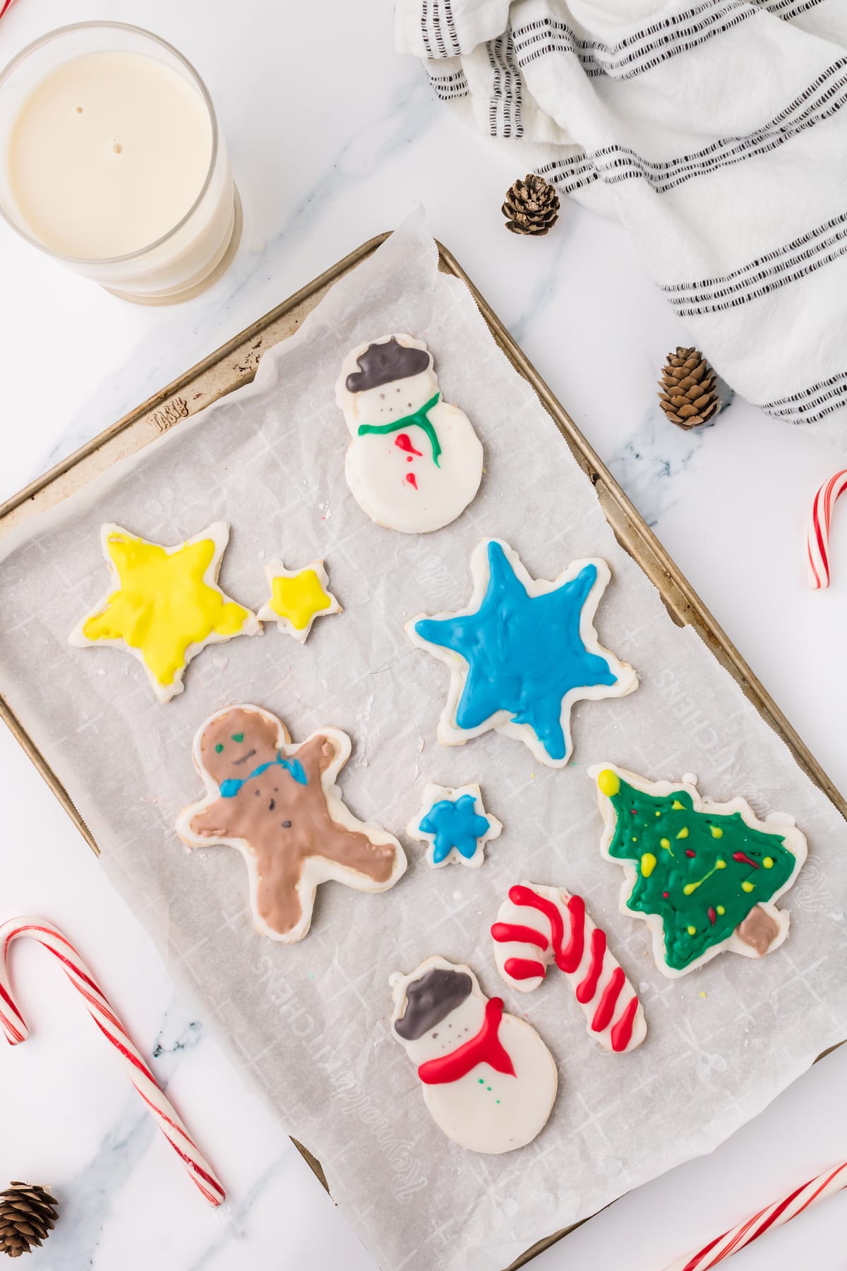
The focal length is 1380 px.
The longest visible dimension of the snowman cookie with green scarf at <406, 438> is 87 mm.
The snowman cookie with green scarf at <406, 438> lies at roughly 611 mm from the camera.
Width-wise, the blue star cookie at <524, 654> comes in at 96 mm.
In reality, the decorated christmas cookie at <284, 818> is 81 mm wide.
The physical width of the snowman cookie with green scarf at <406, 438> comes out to 57 mm.
